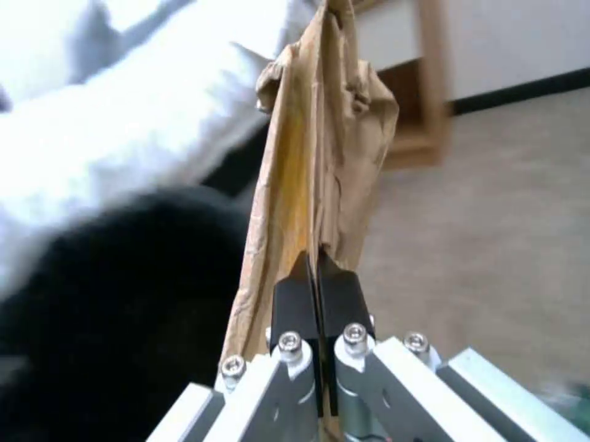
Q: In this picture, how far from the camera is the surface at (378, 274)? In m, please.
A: Roughly 0.770 meters from the viewpoint.
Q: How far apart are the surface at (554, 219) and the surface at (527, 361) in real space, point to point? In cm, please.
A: It comes to 31.6 centimeters.
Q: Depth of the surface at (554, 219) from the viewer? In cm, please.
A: The depth is 66.0 centimeters.
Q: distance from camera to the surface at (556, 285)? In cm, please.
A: 55.2 centimeters, roughly.
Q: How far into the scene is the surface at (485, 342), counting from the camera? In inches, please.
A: Looks like 20.9 inches.
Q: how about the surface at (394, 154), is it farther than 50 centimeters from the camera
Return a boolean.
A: True
